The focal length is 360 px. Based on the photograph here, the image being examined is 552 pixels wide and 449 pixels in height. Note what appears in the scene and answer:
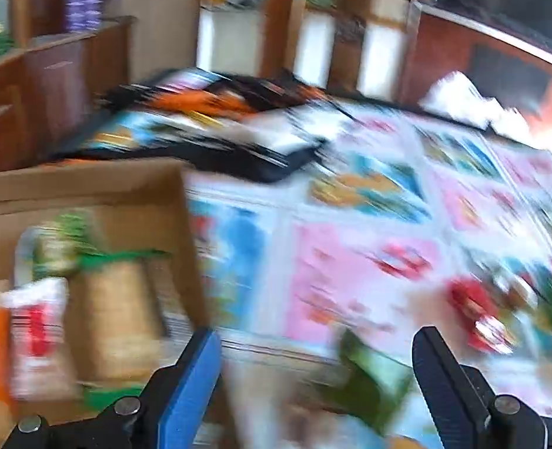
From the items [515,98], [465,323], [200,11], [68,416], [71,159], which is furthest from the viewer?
[515,98]

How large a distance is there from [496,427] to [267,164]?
30.1 centimetres

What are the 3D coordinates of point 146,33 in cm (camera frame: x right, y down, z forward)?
(-62.1, -88.1, 143.8)

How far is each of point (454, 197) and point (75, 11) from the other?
4.709ft

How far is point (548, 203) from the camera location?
15.76 inches

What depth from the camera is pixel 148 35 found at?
1445 mm

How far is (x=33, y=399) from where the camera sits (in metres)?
0.15

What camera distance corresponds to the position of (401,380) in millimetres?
174

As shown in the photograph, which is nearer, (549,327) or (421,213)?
(549,327)

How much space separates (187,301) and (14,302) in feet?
0.37

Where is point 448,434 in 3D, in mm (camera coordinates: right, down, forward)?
(42, 52, 71)

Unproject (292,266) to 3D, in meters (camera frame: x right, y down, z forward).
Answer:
(0.012, 0.031, 0.269)

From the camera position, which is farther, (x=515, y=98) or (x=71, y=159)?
(x=515, y=98)

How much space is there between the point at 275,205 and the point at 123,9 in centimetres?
160.0

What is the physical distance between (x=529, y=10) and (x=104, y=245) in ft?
5.78

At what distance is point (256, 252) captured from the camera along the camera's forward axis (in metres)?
0.28

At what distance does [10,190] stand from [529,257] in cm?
49.6

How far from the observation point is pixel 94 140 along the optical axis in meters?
0.38

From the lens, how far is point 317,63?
1455 mm

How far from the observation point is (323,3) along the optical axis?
129.2 centimetres

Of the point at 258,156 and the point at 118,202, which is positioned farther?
the point at 258,156

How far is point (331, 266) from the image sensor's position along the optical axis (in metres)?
0.27

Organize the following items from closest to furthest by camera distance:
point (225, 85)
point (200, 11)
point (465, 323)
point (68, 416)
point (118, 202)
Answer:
point (68, 416) → point (465, 323) → point (118, 202) → point (225, 85) → point (200, 11)
